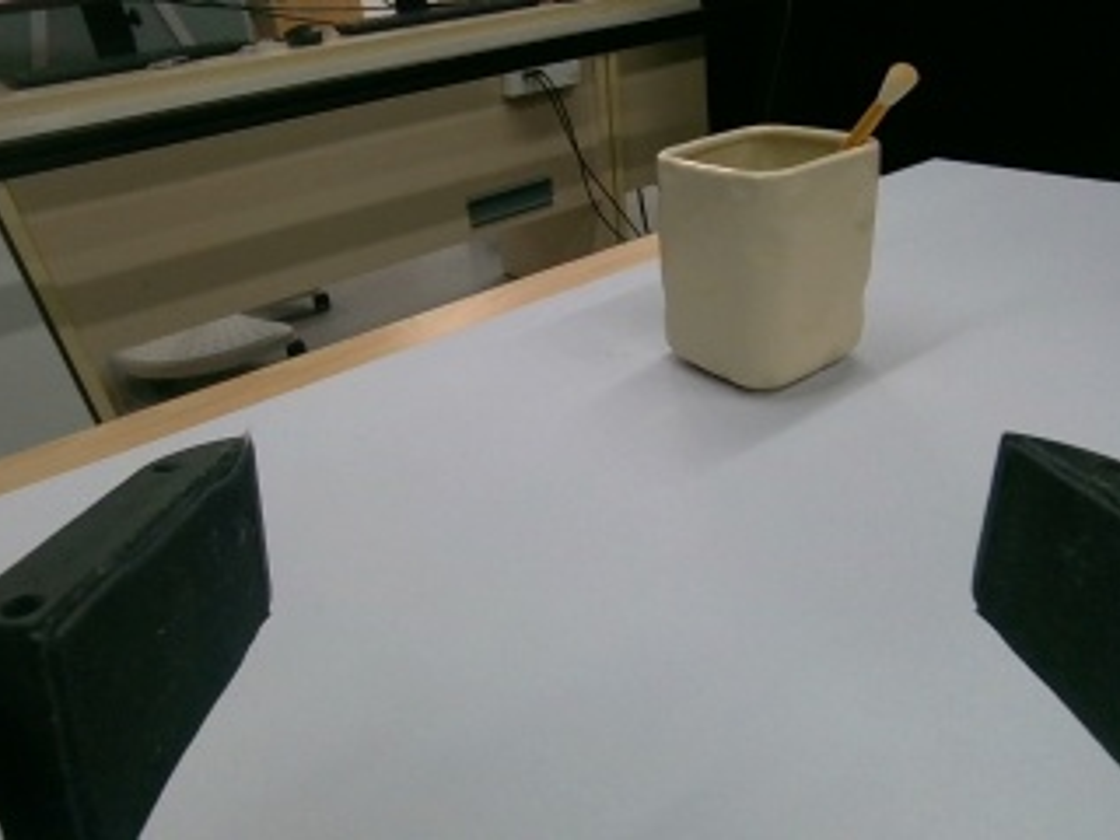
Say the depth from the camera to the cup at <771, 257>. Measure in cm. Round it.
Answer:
~33 centimetres
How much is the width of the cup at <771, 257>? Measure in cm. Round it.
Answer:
~10 centimetres
